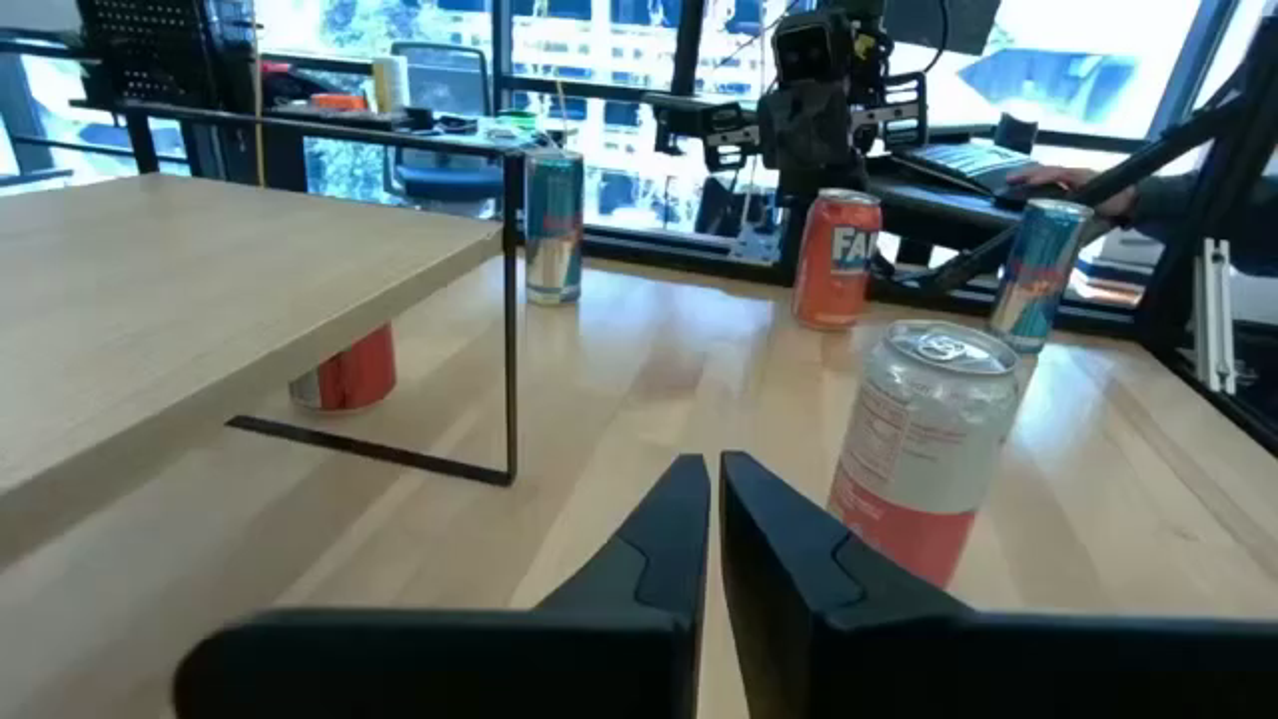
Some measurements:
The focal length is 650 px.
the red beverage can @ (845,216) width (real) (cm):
6.0
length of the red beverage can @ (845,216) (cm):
12.5
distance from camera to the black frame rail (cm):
37.3
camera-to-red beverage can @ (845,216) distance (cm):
56.2
